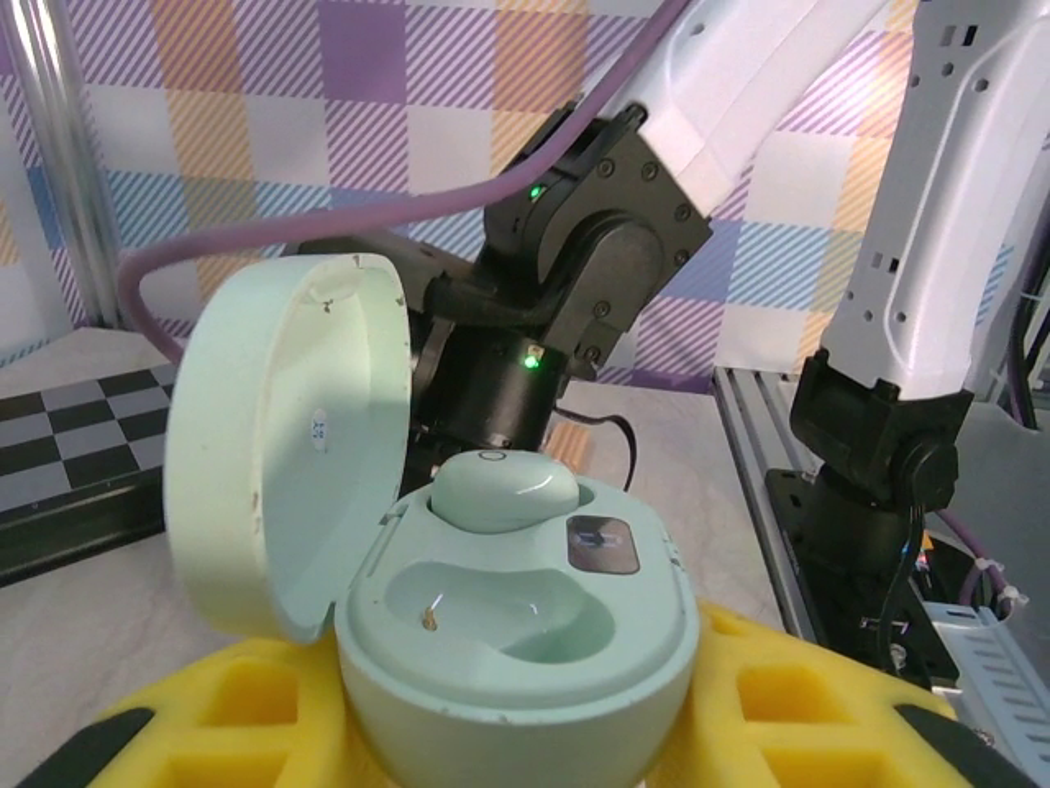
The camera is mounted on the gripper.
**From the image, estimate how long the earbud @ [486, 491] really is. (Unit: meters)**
Approx. 0.019 m.

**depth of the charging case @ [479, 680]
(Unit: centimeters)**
Approx. 5.5 cm.

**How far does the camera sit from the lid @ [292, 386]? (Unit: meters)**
Approx. 0.073 m.

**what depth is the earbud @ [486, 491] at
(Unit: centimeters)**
Approx. 8.0 cm.

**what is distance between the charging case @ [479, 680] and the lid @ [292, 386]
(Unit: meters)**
Approx. 0.038 m.

